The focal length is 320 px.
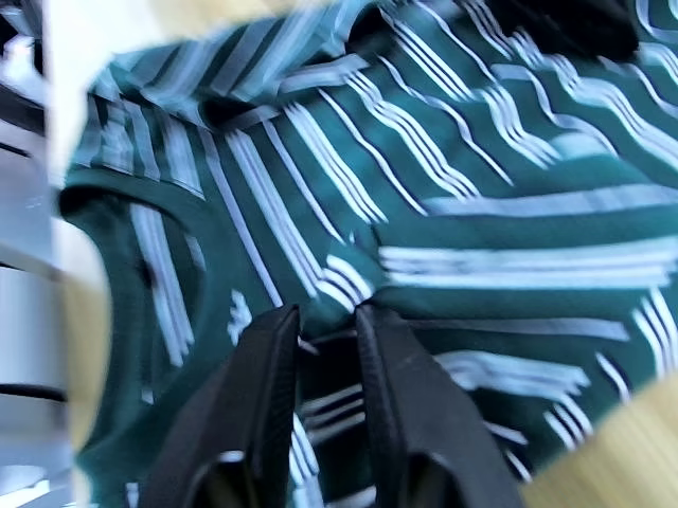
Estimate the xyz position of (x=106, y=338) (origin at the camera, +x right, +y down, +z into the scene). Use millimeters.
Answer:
(-103, 29, 142)

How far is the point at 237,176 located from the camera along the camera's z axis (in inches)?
5.90

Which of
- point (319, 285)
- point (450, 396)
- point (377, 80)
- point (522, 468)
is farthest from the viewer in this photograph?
point (377, 80)

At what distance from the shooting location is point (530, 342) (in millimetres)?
94

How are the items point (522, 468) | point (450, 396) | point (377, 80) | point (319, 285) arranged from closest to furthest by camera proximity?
point (450, 396)
point (522, 468)
point (319, 285)
point (377, 80)

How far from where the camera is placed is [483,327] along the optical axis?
0.098 metres

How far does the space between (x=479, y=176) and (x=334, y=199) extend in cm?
5.5

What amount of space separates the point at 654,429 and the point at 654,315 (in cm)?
3.3

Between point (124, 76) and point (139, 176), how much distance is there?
61mm

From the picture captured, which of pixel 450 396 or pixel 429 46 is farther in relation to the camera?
pixel 429 46

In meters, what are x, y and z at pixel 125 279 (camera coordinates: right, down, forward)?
(-0.095, 0.003, 0.144)

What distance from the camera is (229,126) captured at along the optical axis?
17.8 cm

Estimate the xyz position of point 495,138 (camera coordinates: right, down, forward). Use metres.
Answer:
(0.059, -0.051, 0.123)

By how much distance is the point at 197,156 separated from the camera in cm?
17.7

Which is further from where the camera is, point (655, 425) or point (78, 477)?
point (78, 477)

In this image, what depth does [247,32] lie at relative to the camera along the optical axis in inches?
6.66

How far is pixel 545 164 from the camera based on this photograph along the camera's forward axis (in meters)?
0.113

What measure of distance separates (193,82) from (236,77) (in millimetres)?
24

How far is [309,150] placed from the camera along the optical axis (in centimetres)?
14.3

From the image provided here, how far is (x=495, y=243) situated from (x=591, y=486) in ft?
0.245

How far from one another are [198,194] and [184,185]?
0.054 feet

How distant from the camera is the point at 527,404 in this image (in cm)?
9.0
